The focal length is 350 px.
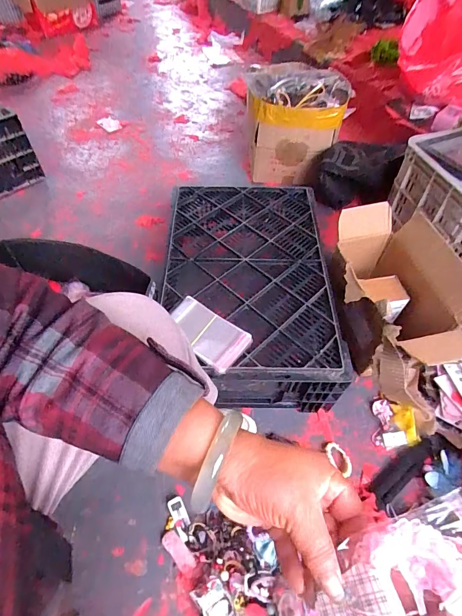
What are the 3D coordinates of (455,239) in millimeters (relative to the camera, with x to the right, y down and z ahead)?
(548, -167, 853)

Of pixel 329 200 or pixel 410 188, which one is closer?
pixel 410 188

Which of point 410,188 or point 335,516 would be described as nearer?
point 335,516

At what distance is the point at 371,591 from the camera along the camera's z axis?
214 mm

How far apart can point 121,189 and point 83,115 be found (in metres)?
0.71

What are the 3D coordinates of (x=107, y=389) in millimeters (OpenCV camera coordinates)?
(-91, 60, 258)

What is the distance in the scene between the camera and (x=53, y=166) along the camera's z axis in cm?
142.2

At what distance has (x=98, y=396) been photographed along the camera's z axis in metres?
0.26

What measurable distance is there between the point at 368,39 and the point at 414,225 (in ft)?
4.46

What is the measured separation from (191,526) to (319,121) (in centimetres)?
113.4

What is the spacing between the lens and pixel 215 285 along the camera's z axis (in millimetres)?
777

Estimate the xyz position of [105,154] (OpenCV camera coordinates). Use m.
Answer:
(-0.523, -0.640, 1.458)

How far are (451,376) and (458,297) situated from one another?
0.20 metres

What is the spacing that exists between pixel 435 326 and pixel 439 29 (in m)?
0.95

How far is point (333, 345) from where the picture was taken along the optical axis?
0.69 m

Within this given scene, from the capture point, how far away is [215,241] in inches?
33.80

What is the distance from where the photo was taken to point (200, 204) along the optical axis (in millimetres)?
945

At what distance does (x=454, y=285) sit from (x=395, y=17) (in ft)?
5.40

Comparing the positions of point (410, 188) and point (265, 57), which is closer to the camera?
point (410, 188)

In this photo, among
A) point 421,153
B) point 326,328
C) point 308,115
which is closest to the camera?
point 326,328

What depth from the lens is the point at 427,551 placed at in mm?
216

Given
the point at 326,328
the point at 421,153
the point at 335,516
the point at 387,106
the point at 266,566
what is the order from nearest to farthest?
the point at 335,516
the point at 266,566
the point at 326,328
the point at 421,153
the point at 387,106

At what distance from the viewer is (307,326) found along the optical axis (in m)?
0.72
